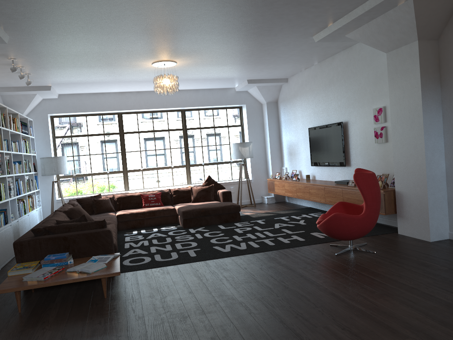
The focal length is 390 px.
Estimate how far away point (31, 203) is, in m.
7.972
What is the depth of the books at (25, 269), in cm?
417.8
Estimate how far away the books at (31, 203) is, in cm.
779.4
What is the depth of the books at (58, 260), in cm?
432.0
